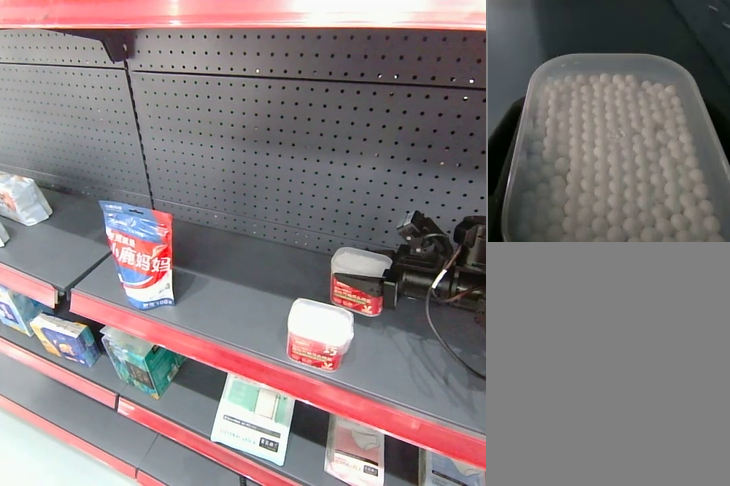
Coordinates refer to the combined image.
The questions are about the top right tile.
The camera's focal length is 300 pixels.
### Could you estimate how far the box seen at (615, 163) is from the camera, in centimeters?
roughly 10.0 centimetres

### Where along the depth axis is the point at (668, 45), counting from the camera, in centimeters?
roughly 31.8 centimetres

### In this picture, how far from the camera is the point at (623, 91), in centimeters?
roughly 11.7 centimetres

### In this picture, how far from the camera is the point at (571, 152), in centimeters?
roughly 10.1 centimetres

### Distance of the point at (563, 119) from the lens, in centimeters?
roughly 10.9 centimetres

